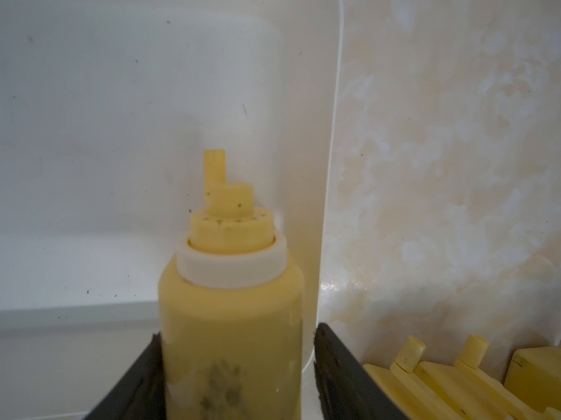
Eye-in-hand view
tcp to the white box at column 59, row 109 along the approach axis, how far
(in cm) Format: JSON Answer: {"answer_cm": 6.2}
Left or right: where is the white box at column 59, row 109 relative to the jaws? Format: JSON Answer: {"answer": "left"}
